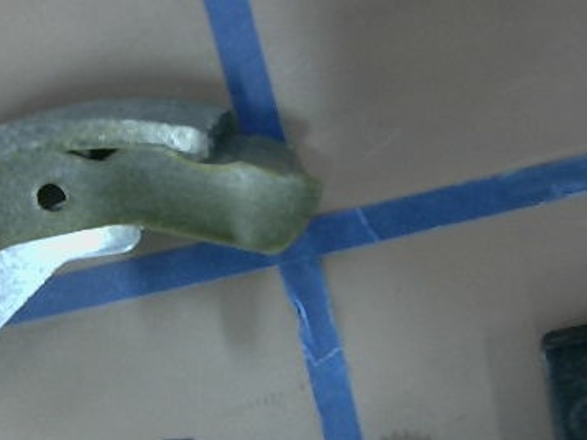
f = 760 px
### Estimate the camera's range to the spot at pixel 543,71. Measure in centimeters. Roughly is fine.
17 cm

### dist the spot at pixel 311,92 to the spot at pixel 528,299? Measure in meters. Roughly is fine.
0.08 m

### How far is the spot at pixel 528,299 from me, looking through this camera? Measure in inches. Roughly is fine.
8 in

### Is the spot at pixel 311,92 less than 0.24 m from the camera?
yes

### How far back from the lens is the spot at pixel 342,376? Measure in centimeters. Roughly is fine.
20 cm

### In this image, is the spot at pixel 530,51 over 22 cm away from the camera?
no

